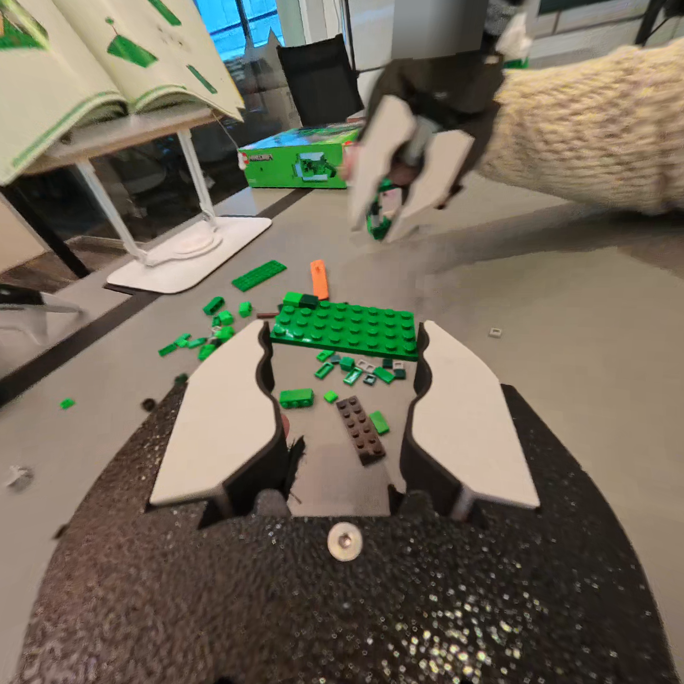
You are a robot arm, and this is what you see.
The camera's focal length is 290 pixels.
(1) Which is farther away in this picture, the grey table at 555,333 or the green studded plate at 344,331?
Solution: grey table
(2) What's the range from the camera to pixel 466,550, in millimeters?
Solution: 49
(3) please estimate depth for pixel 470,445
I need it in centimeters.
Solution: 7.1
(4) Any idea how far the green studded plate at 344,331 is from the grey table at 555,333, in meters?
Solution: 0.197
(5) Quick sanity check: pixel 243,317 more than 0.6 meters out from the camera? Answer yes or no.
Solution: No
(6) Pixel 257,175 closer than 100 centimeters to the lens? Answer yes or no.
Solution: Yes
